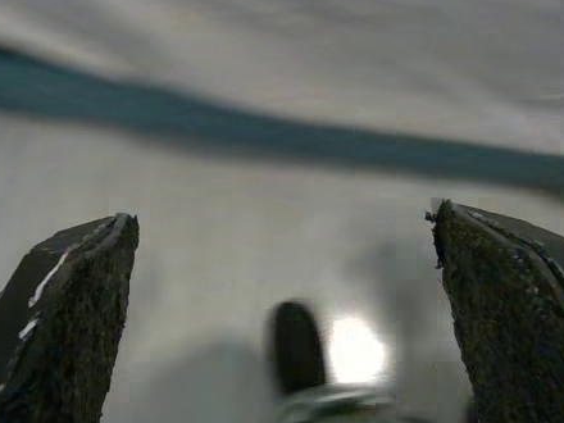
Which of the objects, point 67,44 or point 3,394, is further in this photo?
point 67,44

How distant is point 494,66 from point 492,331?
0.34 m

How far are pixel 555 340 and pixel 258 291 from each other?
1.980 ft

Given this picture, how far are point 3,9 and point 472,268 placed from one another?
1.376 ft

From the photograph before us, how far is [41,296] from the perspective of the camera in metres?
0.07

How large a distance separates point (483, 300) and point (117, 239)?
0.204ft

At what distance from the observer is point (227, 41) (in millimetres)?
374

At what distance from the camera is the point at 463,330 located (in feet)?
0.32

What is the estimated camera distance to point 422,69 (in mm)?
395

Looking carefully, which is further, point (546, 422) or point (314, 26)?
point (314, 26)

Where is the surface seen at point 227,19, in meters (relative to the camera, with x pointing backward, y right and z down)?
(-0.353, -0.038, -0.132)

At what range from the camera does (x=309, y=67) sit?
396 millimetres

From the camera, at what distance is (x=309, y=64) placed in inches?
15.47

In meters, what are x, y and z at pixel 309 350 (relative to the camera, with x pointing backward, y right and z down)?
(-0.625, 0.030, 0.161)

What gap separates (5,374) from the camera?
0.06m

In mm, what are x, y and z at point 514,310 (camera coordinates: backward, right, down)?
(-80, 33, 14)

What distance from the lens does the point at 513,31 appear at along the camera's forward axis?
1.156ft

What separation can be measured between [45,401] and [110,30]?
0.36 m

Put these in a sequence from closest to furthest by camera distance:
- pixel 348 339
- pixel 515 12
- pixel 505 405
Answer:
pixel 505 405 < pixel 515 12 < pixel 348 339

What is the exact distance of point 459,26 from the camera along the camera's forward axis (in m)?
0.35

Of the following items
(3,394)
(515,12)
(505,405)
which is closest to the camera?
(3,394)

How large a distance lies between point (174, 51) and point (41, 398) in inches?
14.25

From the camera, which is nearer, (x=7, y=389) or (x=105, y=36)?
(x=7, y=389)
